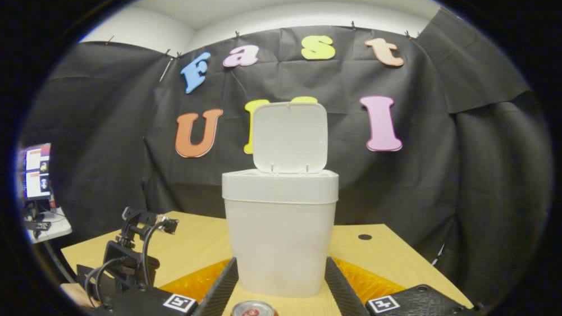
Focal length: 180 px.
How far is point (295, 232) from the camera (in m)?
0.279
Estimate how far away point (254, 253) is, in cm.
30.0
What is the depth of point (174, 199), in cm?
91.4
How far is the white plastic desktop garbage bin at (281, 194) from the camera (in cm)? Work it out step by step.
Physical size ≈ 18.4 cm
Opposite edges: (224, 199), (337, 199)
Apparent size = 337 - 224 = 113 px
Distance = focal length · physical size / apparent size = 180 · 18.4 / 113 = 29.3 cm
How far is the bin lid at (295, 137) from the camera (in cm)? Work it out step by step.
Physical size ≈ 19.0 cm
Opposite edges: (252, 137), (327, 137)
Apparent size = 327 - 252 = 75 px
Distance = focal length · physical size / apparent size = 180 · 19.0 / 75 = 45.6 cm
